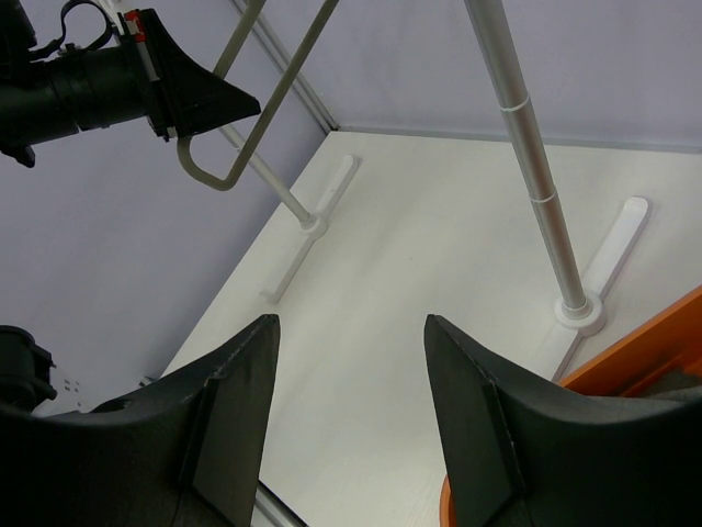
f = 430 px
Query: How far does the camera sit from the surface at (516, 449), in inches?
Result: Somewhere near 2.7 inches.
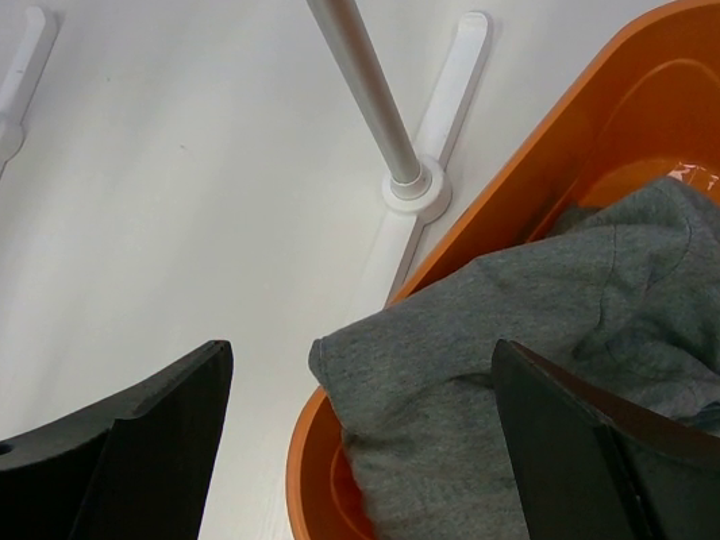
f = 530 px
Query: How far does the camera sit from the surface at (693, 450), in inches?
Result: Somewhere near 2.8 inches.
